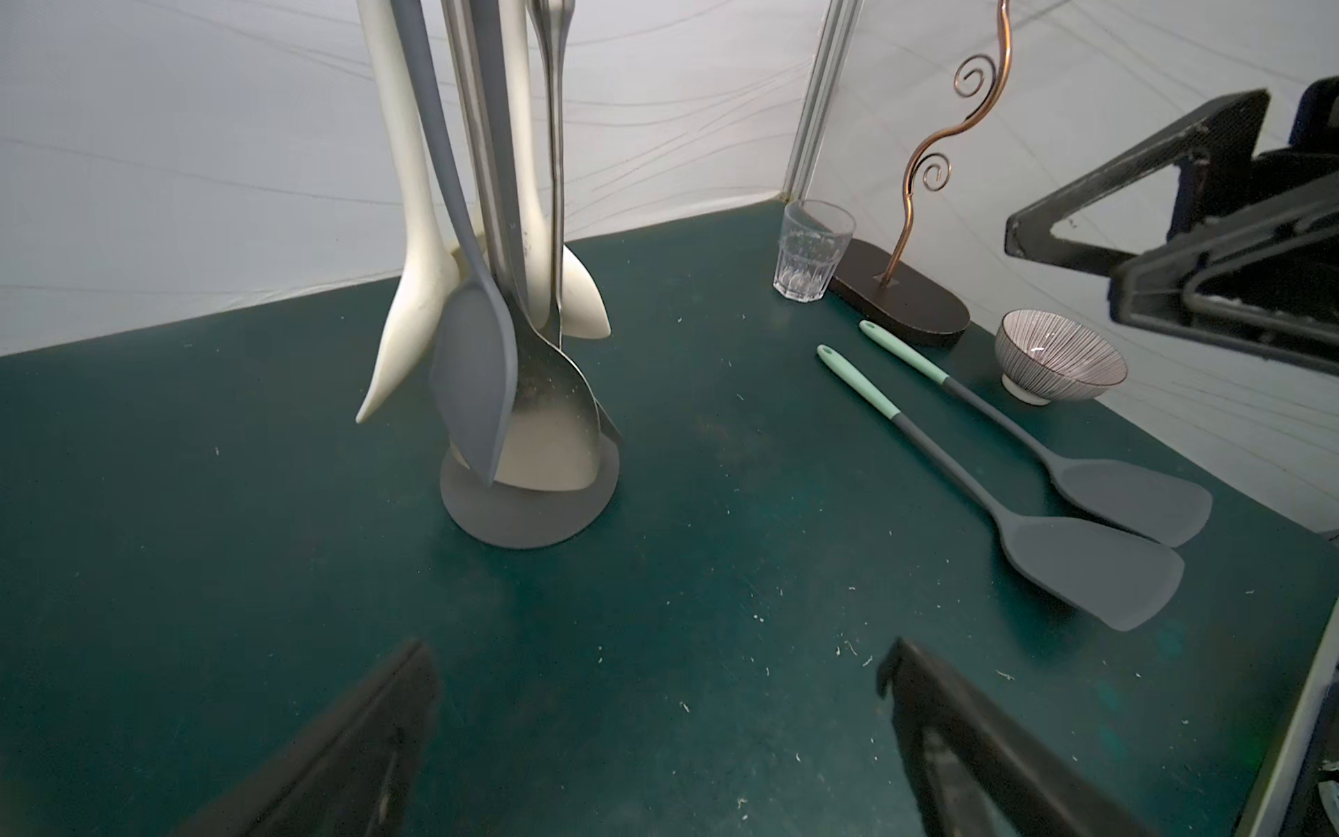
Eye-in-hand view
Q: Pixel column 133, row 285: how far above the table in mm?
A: 35 millimetres
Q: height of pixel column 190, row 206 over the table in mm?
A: 90 millimetres
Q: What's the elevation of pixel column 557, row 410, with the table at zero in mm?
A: 100 millimetres
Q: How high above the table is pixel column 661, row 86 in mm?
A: 155 millimetres
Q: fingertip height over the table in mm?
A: 205 millimetres
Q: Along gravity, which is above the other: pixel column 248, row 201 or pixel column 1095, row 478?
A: Pixel column 248, row 201
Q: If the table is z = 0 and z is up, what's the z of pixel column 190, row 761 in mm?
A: 0 millimetres
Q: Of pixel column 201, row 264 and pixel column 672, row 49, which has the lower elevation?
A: Pixel column 201, row 264
